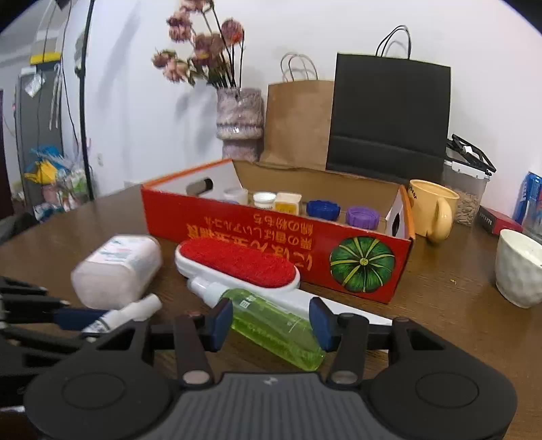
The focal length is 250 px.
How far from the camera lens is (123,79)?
0.94m

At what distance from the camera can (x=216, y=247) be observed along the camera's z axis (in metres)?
0.25

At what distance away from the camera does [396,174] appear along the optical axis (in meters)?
0.45

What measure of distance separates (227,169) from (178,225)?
0.21 meters

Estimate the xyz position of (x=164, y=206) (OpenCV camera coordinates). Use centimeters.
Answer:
(-13.2, -4.6, 28.9)

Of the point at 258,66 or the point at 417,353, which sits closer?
the point at 417,353

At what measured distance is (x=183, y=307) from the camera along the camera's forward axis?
209 millimetres

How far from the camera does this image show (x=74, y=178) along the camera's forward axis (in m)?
1.28

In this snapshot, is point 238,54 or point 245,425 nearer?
point 245,425

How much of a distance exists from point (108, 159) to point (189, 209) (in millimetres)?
1451

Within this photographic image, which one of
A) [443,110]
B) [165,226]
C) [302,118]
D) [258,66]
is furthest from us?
[258,66]

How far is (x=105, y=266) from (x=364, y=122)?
1.658ft

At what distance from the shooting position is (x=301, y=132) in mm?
569

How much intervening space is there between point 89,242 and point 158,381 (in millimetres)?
356

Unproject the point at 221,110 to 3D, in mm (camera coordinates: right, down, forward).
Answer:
(-137, -359, 599)

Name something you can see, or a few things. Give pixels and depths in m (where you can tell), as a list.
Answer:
- green spray bottle (271,325): 0.161 m
- open red cardboard box (237,223): 0.250 m
- white cup (518,267)
- brown paper bag (298,125): 0.569 m
- yellow mug (434,210): 0.328 m
- black bag (390,125): 0.423 m

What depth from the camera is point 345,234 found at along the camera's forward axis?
0.21 meters

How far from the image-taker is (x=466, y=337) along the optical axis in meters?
0.17
